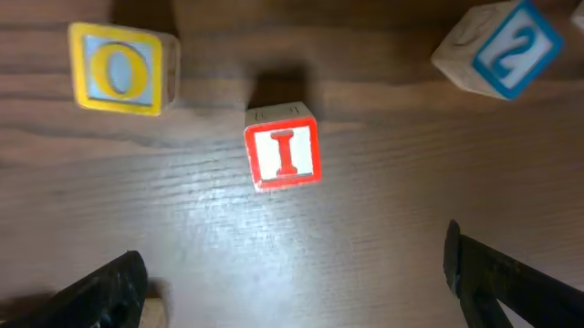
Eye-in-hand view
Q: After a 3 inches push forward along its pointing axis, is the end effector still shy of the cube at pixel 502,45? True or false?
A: False.
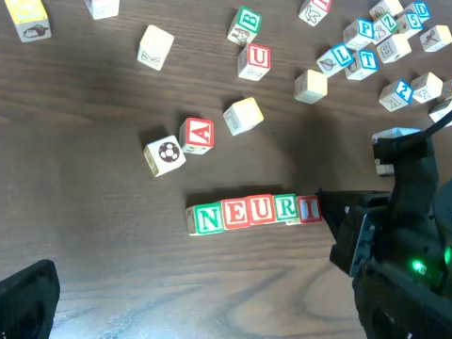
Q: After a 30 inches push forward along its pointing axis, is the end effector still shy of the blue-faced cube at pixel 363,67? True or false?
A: False.
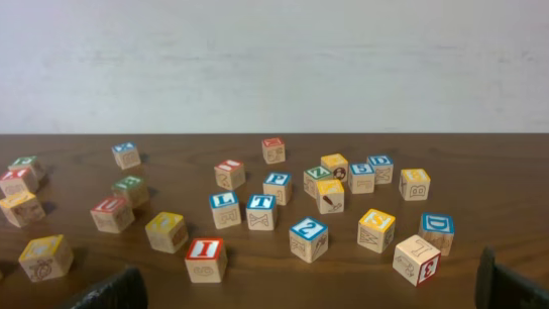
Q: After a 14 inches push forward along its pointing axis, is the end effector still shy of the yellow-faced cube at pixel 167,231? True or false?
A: False.
